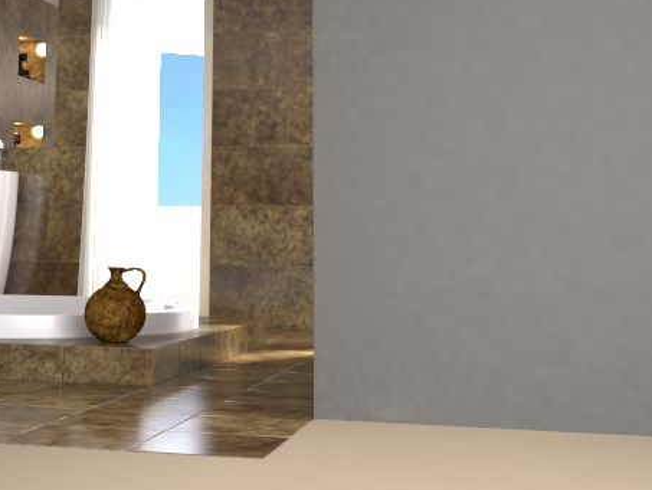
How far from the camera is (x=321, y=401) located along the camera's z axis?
3.79 metres

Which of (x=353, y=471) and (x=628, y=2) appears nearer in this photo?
(x=353, y=471)

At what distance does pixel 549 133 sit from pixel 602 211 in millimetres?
257

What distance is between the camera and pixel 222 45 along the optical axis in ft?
25.4

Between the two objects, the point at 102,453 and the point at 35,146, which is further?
the point at 35,146

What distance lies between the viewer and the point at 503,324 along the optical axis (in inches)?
146

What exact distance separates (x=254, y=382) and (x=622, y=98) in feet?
5.80

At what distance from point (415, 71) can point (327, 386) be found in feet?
3.11

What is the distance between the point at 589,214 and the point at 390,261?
1.89ft

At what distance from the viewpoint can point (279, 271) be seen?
25.3 feet

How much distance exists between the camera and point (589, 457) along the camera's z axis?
10.7 feet

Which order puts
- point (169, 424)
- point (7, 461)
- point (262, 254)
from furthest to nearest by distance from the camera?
point (262, 254) > point (169, 424) > point (7, 461)

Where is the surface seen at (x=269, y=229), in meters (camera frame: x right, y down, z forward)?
(-0.34, -0.10, 7.71)

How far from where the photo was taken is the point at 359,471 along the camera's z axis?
2954mm

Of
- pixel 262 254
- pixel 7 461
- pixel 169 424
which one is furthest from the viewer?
pixel 262 254

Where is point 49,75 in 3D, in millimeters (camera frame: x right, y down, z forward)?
(-1781, -1064, 7921)

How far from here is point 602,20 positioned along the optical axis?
3.66 m

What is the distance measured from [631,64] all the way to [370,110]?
0.76 meters

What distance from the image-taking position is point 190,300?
1043 cm

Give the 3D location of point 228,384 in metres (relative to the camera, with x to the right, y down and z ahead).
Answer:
(-0.35, 0.48, 4.62)

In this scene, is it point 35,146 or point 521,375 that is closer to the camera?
point 521,375

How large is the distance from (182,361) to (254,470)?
1.99 m

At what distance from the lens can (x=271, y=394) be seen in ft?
14.3
